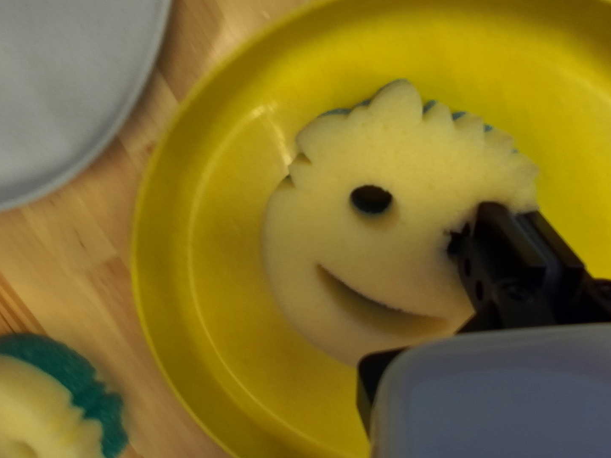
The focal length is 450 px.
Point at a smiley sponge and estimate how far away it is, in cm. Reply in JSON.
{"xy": [402, 161], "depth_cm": 15.0}
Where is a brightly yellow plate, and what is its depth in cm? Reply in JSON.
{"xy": [574, 70], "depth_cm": 16.0}
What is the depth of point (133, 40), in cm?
18.3
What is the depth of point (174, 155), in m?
0.182
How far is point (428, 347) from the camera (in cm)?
7.9
